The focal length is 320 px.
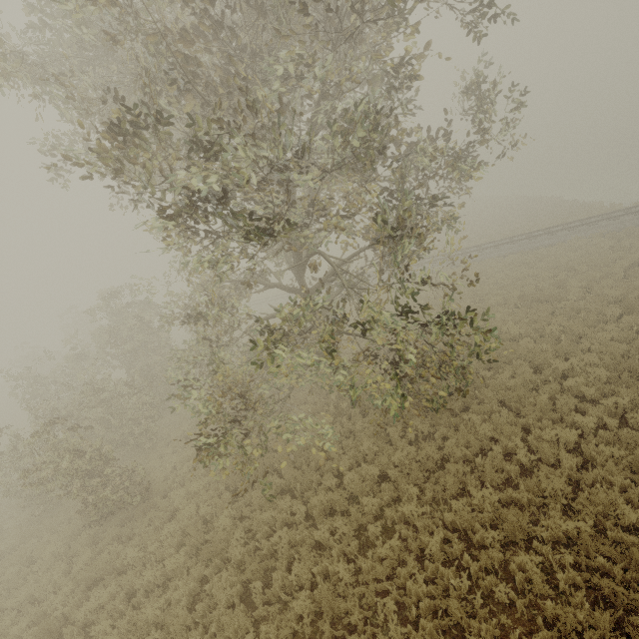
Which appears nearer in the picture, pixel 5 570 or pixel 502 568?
pixel 502 568

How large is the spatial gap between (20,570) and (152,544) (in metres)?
5.51

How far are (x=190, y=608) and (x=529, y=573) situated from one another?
796 centimetres

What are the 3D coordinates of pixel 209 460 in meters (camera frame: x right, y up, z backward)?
(-2.88, -3.69, -8.34)

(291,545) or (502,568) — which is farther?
(291,545)

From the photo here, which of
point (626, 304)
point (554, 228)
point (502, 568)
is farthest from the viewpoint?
point (554, 228)

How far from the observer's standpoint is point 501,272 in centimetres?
2172

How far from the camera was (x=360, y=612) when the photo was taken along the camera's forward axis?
6711 mm

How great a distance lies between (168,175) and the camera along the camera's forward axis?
469 centimetres

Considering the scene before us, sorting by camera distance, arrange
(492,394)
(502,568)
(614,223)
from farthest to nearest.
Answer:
(614,223) → (492,394) → (502,568)

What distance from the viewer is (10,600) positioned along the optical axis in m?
9.61

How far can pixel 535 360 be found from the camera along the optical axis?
12.0 metres

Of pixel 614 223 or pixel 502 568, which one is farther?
pixel 614 223

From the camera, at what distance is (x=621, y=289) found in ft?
46.0

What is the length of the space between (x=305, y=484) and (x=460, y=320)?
724 centimetres

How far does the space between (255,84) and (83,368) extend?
19356mm

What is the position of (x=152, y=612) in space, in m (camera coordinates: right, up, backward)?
(-4.06, -7.11, -7.75)

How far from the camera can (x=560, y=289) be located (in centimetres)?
1627

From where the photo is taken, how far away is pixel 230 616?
7.29 meters

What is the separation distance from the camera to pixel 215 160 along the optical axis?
4863 millimetres
